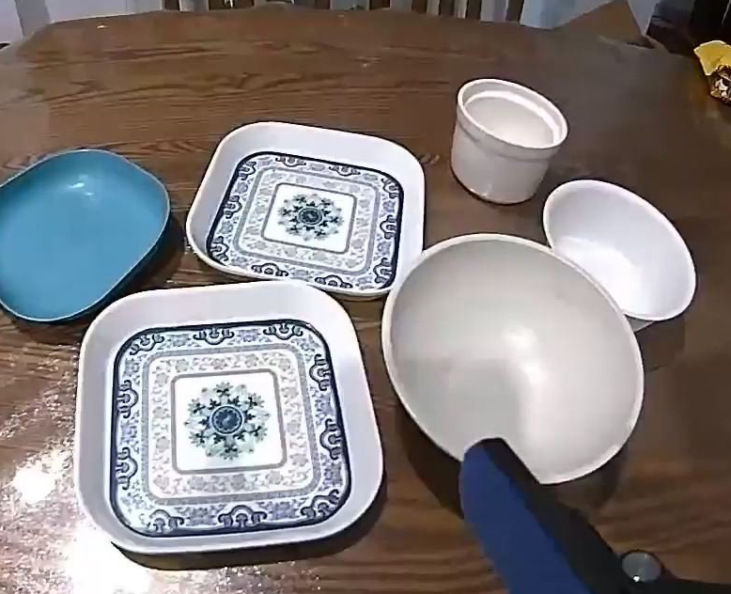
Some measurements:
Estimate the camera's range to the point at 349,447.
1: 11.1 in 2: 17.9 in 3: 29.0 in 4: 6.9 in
1

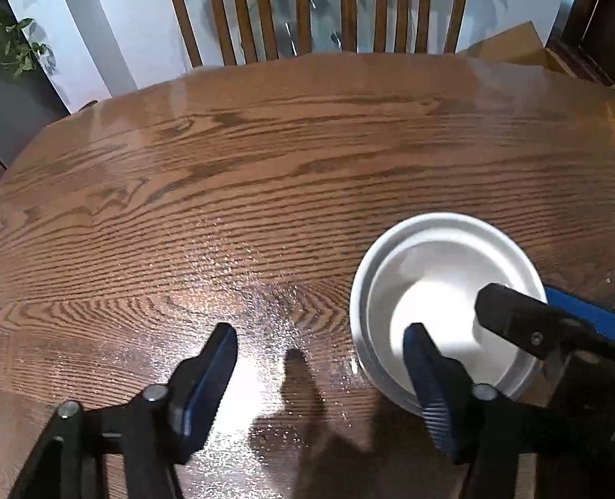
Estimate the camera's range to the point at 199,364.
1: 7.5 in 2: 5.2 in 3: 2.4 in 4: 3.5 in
4

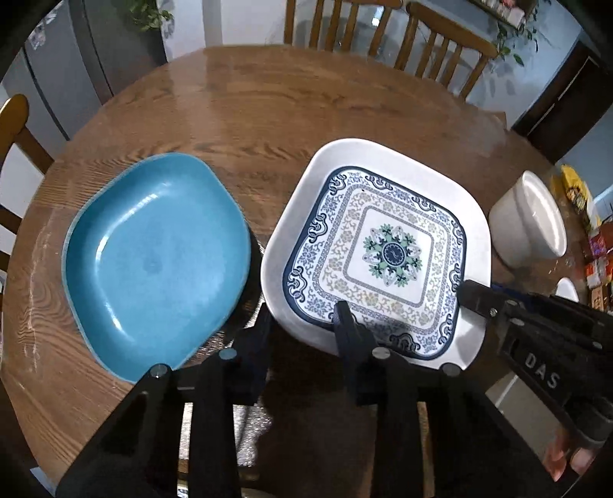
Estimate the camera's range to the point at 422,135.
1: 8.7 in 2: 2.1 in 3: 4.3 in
1

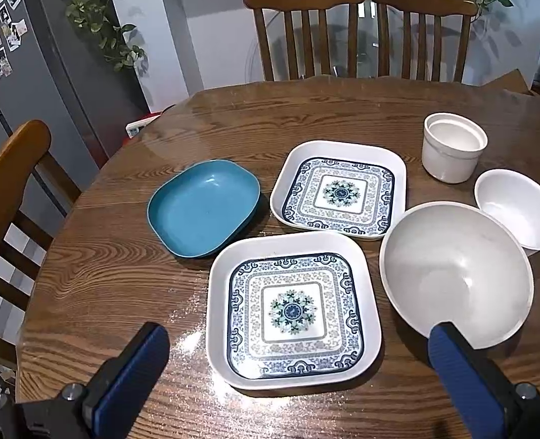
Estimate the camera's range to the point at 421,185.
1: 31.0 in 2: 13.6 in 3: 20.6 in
2

